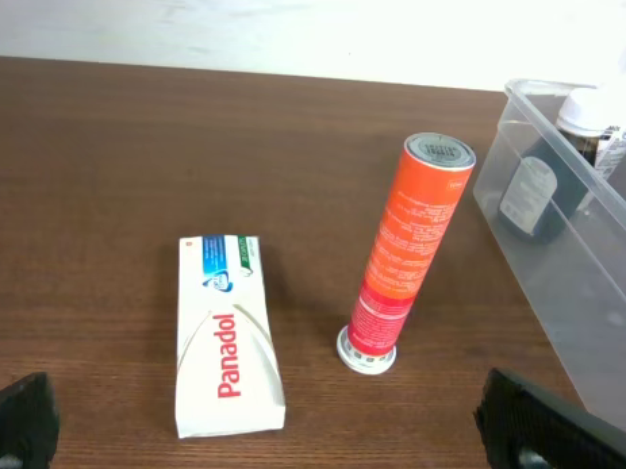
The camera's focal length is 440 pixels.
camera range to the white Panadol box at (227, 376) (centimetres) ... 21.1
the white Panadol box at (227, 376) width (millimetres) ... 47
